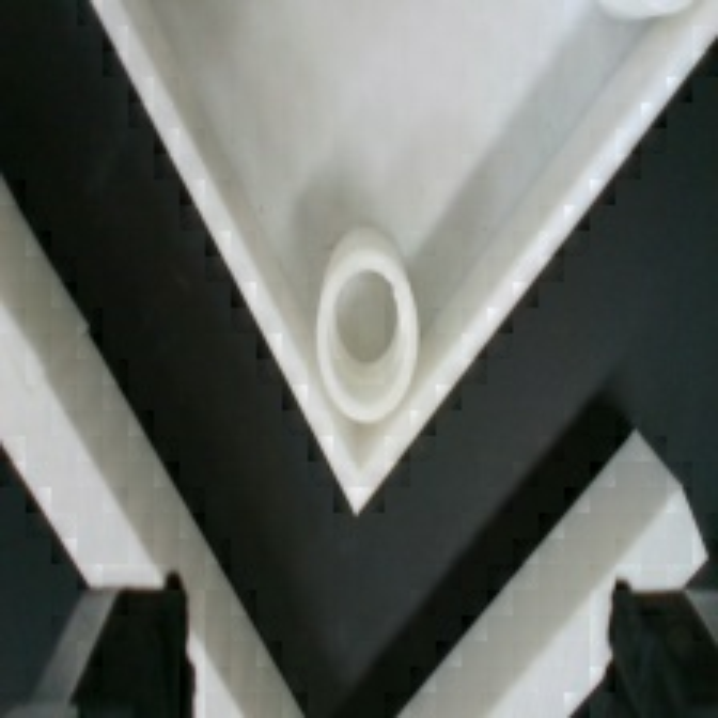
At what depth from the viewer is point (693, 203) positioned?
0.188 metres

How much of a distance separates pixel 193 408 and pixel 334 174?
0.073 meters

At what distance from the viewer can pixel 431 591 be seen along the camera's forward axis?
20.9 centimetres

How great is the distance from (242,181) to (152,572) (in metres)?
0.081

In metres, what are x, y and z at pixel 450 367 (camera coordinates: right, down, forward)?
(0.027, 0.002, 0.159)

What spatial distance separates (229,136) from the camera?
0.172 metres

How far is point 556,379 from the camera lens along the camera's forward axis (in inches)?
7.69

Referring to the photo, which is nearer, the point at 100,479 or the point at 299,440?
the point at 100,479

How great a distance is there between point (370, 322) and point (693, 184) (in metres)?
0.123

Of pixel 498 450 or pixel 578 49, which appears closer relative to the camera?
pixel 578 49

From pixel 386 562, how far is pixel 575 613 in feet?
0.233

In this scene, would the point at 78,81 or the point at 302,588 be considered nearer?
the point at 78,81

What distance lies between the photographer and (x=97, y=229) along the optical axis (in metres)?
0.178

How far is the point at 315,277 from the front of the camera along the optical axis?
0.182 m

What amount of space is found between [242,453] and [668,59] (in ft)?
0.521

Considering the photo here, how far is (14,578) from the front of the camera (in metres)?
0.200

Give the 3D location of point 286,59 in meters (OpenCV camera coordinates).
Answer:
(-0.026, -0.055, 0.169)

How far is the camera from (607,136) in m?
0.151

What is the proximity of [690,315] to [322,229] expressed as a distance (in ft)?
0.467

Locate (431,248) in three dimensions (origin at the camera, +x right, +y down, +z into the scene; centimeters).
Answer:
(2.4, -2.1, 18.2)

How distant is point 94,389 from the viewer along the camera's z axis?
0.178 meters
